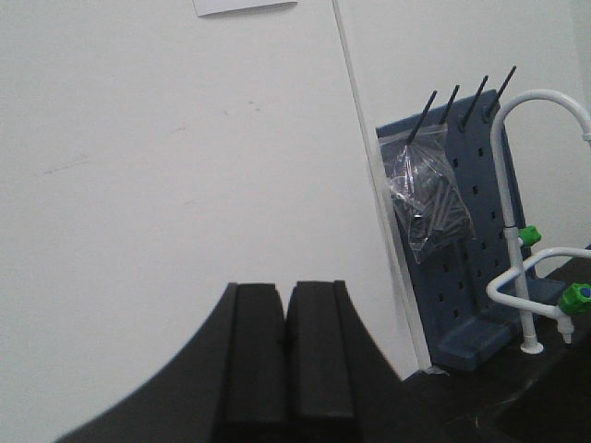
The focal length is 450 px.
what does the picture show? a dark gripper in front of a big white panel, with a blue pegboard holding a clear plastic bag and white curved taps with green parts on the right.
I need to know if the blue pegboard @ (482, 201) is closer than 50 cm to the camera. nope
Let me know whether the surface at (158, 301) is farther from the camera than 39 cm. yep
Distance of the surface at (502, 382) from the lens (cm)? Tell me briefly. Roughly 93.3 cm.
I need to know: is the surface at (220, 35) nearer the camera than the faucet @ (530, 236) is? yep
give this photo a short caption lab sink corner beside a white panel
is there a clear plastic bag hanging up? yes, on the blue board
